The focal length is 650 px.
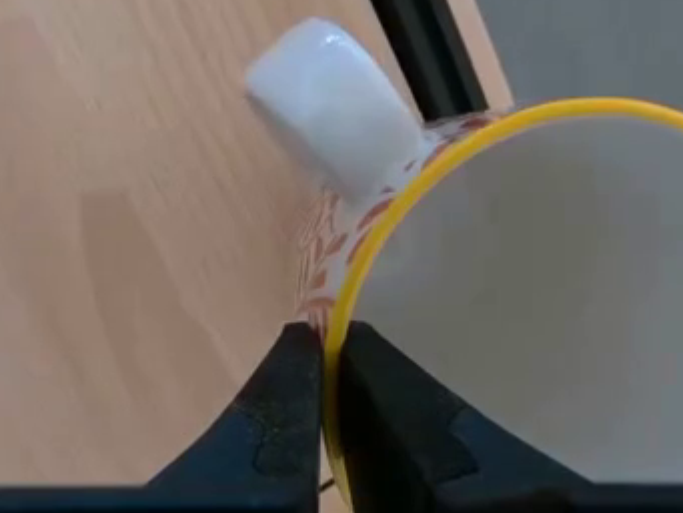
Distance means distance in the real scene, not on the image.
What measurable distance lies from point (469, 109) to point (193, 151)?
0.322 ft

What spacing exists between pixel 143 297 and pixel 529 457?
14.7cm

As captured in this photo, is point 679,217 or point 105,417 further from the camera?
point 105,417

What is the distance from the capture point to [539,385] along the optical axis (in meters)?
0.137

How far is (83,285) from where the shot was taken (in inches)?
7.23

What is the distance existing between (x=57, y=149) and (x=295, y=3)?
0.083 meters

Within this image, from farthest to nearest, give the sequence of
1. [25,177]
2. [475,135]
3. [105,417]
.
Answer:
[105,417]
[25,177]
[475,135]

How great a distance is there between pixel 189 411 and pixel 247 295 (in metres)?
0.041

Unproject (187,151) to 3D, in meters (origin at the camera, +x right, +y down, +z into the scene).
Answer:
(-0.046, -0.031, 0.187)

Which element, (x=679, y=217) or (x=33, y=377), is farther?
(x=33, y=377)

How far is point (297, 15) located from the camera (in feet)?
0.632

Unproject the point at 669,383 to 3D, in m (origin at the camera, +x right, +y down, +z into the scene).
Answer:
(0.064, 0.025, 0.134)

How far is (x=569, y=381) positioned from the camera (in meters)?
0.137

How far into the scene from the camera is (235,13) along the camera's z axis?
0.609 feet

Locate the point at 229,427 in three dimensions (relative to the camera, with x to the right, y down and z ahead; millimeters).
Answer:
(-12, 18, 68)

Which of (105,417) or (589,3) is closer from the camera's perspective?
(105,417)

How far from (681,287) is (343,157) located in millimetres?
71

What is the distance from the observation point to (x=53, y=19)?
16.9 centimetres

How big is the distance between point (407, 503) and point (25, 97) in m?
0.154

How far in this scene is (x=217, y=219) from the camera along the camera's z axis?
194 mm

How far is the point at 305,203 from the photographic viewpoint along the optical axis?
20.3 centimetres

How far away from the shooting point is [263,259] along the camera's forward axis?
201mm

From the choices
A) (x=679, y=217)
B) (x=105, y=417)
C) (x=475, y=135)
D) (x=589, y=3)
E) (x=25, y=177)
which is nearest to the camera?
(x=475, y=135)
